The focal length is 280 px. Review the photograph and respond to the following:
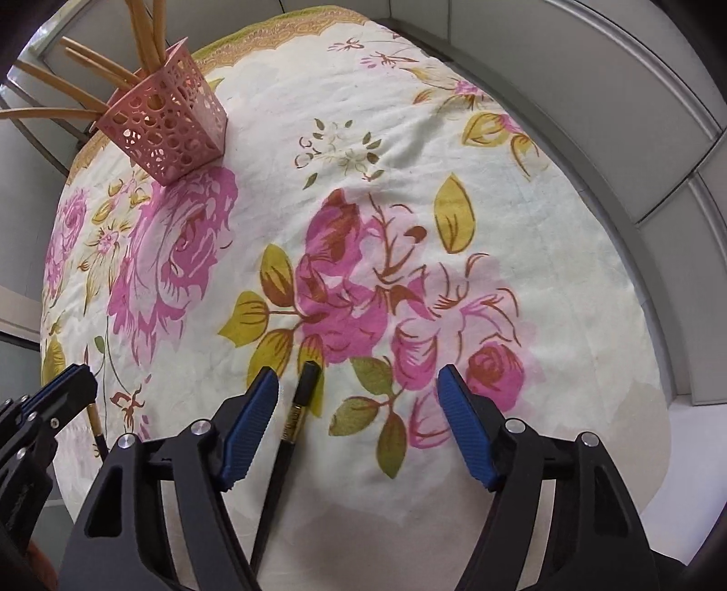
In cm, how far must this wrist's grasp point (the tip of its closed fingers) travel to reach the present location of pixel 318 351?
2.5

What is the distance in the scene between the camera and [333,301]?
141 millimetres

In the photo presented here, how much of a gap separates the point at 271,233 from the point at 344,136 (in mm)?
88

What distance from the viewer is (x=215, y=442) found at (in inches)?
2.73

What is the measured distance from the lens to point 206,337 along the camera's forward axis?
14.7 centimetres

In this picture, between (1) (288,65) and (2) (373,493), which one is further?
(1) (288,65)

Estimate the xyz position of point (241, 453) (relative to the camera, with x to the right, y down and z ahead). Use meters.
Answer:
(-0.037, 0.048, 0.073)

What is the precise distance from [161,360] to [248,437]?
0.369 ft

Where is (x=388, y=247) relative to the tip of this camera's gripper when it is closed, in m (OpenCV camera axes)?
(0.015, -0.064, 0.016)

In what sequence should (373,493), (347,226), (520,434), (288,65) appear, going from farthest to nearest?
(288,65)
(347,226)
(373,493)
(520,434)

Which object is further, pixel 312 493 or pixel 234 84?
pixel 234 84

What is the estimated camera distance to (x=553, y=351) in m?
0.115

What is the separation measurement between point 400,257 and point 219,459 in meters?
0.121

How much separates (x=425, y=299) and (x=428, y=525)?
0.116 metres

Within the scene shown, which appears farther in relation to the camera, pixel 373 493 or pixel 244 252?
pixel 244 252

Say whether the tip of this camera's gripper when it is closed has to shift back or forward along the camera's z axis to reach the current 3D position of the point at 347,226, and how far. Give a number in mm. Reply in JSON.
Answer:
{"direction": "forward", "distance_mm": 22}

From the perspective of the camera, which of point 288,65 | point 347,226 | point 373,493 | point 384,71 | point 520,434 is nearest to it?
point 520,434

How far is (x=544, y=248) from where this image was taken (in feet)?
0.426

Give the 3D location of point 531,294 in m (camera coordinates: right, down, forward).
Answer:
(0.089, -0.003, 0.125)

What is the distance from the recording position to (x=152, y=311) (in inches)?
6.27

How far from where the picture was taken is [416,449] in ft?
0.379

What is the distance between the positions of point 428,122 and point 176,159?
0.660ft

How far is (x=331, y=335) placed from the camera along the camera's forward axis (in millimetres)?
137

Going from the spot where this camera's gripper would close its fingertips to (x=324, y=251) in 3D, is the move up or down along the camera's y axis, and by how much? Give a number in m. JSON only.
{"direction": "up", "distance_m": 0.063}

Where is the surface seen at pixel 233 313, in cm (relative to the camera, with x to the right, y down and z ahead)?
(-7.1, 0.7, 14.8)

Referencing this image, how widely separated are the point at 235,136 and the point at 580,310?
0.284m

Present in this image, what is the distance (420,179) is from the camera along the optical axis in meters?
0.154
